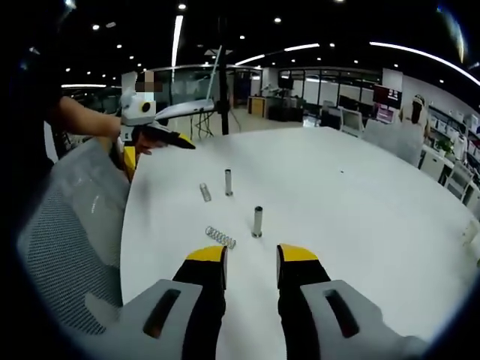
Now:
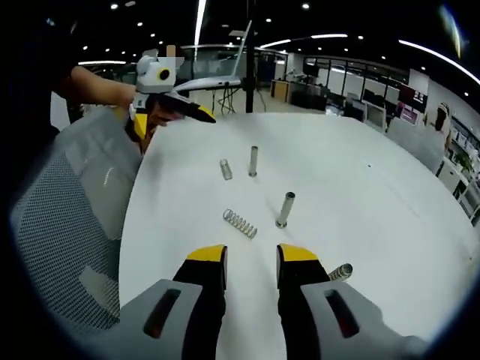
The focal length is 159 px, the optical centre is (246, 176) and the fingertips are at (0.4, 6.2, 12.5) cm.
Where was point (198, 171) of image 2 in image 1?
[181, 195]
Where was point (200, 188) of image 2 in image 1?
[184, 211]
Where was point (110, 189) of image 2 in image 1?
[102, 218]
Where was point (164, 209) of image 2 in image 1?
[155, 232]
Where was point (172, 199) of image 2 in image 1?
[161, 223]
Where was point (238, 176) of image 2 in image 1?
[217, 197]
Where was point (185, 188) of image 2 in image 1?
[172, 212]
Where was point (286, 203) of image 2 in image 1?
[257, 216]
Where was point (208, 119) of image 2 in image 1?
[188, 146]
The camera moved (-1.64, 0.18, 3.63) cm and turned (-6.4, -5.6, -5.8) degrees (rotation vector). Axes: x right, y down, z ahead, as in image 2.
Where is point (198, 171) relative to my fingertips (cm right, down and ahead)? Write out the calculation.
In image 1: (181, 195)
Lens distortion: small
Corrected for the turn = (181, 195) rotated by (6.4, 5.6, 5.8) degrees = (198, 171)
Parallax in x = 198 - 198 = 0 px, too small to triangulate
Estimated depth ≈ 30.3 cm
Right of the camera ≈ -9.5 cm
Down from the camera ≈ -1.0 cm
From the fingertips = (right, down, depth) - fingertips = (-9.5, -1.0, 30.3) - (0.4, 6.2, 12.5) = (-9.9, -7.2, 17.8) cm
If I closed now, would that point be between the fingertips? no
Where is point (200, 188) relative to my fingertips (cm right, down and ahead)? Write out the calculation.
In image 1: (184, 211)
Lens distortion: small
Corrected for the turn = (184, 211) rotated by (6.4, 5.6, 5.8) degrees = (200, 187)
Parallax in y = 187 - 188 = -1 px, too small to triangulate
Estimated depth ≈ 26.4 cm
Right of the camera ≈ -7.9 cm
Down from the camera ≈ 2.1 cm
From the fingertips = (right, down, depth) - fingertips = (-7.9, 2.1, 26.4) - (0.4, 6.2, 12.5) = (-8.3, -4.1, 13.9) cm
If I closed now, would that point be between the fingertips? no
